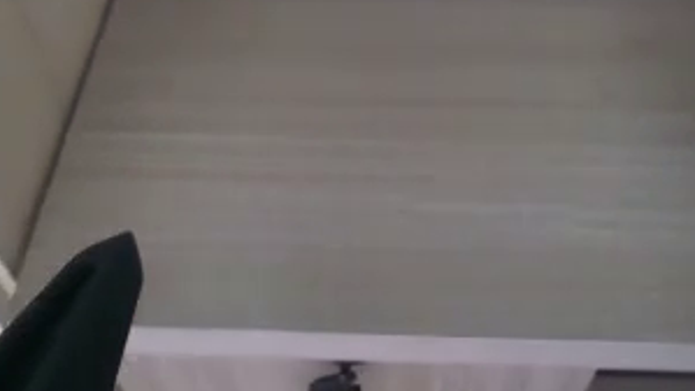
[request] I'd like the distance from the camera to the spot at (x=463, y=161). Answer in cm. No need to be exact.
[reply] The z-distance from the camera to the spot at (x=463, y=161) is 42 centimetres.
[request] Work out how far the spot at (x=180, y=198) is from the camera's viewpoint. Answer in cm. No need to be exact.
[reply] In this image, the depth of the spot at (x=180, y=198) is roughly 41 centimetres.
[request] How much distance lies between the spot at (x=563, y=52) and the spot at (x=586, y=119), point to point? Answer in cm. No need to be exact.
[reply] The real-world distance between the spot at (x=563, y=52) and the spot at (x=586, y=119) is approximately 6 centimetres.
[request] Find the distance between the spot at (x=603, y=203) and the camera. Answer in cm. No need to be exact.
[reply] The depth of the spot at (x=603, y=203) is 41 centimetres.
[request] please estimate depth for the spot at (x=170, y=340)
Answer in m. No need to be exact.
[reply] From the lens, the spot at (x=170, y=340) is about 0.36 metres away.
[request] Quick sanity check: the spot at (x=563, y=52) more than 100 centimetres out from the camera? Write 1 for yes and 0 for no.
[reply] 0
